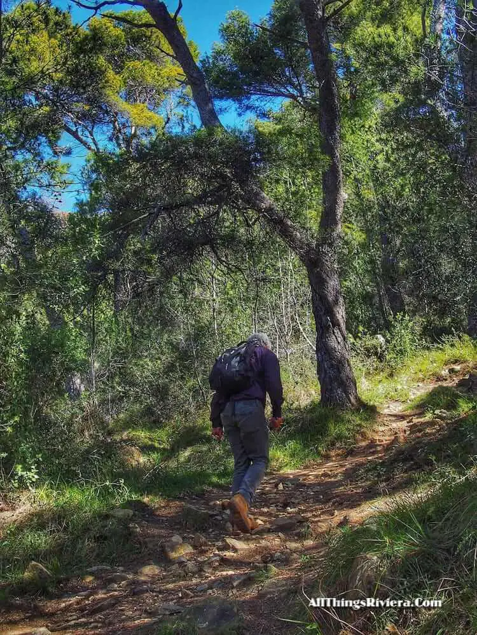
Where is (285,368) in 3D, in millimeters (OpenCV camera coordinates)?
(874, 938, 10312)

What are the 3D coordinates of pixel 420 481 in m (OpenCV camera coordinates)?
(1.48, 1.34, 4.55)

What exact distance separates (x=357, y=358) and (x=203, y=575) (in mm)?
8035

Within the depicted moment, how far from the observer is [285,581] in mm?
3334

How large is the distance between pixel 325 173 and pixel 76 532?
622cm

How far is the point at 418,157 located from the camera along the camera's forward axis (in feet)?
24.2

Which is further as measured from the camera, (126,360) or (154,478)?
(126,360)

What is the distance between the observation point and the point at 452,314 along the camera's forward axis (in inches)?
527

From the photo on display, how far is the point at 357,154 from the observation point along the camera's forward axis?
46.3 ft

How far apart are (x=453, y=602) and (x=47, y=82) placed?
9.49 metres

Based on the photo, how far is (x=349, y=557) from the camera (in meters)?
2.89

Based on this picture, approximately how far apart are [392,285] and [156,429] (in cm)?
812

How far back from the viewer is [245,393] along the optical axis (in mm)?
5129

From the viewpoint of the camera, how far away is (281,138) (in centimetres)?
773

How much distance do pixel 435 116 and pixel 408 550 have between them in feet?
19.4

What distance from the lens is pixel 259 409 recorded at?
16.9ft

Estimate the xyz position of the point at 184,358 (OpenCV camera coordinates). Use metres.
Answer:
(-0.98, 0.75, 10.24)

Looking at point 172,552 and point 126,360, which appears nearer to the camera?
point 172,552

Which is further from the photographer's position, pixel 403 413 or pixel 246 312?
pixel 246 312

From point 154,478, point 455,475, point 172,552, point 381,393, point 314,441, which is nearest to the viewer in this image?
point 455,475

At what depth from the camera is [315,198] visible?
1033cm

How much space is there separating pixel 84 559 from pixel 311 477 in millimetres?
3156

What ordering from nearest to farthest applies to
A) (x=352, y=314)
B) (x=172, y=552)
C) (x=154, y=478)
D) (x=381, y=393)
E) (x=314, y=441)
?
(x=172, y=552) < (x=154, y=478) < (x=314, y=441) < (x=381, y=393) < (x=352, y=314)
